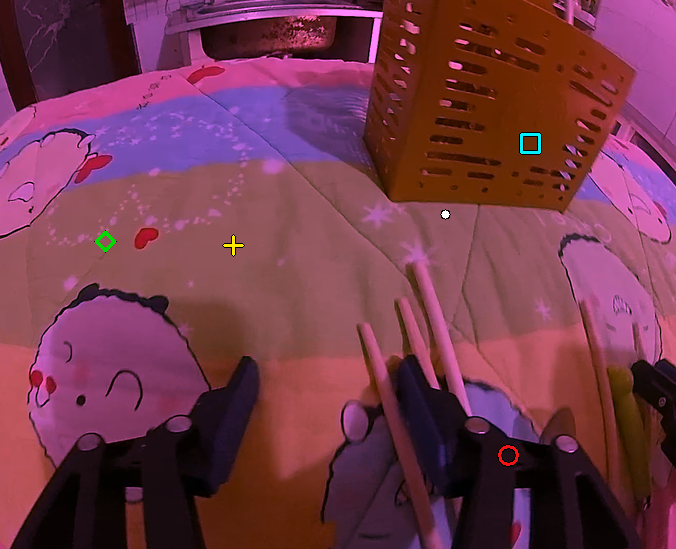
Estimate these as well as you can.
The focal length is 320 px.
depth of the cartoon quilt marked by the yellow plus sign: 14.6 cm
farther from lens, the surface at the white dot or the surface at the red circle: the surface at the white dot
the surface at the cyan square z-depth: 15.1 cm
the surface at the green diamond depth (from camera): 14.1 cm
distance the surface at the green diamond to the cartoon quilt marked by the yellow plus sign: 7.8 cm
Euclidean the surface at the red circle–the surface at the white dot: 14.0 cm
